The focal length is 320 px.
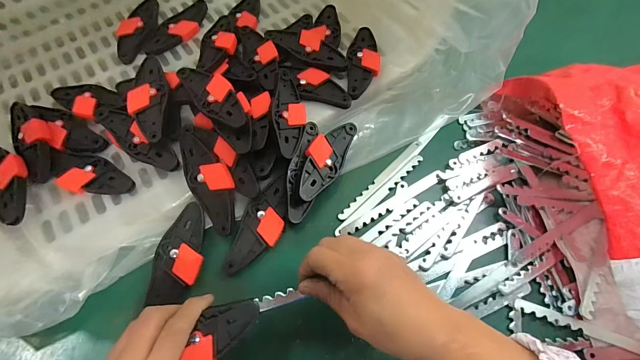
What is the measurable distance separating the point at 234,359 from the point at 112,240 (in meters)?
0.184

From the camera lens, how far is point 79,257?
34.4 cm

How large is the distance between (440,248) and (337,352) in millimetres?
158

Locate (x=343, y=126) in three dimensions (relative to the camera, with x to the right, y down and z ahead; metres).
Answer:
(0.030, -0.068, 0.412)

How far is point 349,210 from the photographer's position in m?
0.386

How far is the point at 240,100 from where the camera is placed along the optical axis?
0.384 meters

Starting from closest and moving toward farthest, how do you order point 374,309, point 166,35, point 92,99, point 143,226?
point 374,309 → point 143,226 → point 92,99 → point 166,35

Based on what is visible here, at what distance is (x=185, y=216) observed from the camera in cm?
36.0

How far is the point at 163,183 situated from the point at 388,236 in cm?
27.4

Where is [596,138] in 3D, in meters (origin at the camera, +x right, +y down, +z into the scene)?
(0.262, -0.040, 0.305)

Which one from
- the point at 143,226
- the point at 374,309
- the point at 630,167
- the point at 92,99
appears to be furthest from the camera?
the point at 92,99

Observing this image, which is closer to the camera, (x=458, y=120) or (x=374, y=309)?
(x=374, y=309)

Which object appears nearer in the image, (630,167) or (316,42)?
(630,167)

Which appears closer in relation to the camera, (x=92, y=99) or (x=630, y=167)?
(x=630, y=167)

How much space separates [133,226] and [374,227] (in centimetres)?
27.4

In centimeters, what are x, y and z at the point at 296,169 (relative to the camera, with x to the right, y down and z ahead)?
(-2.7, -1.2, 38.0)

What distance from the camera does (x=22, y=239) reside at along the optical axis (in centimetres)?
34.3

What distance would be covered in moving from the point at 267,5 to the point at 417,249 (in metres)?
0.432

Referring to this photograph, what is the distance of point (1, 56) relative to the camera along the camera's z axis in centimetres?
45.8

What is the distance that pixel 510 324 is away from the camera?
0.332 metres

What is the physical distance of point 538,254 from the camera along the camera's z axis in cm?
34.9

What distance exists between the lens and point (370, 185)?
401 mm

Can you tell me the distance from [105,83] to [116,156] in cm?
12.3
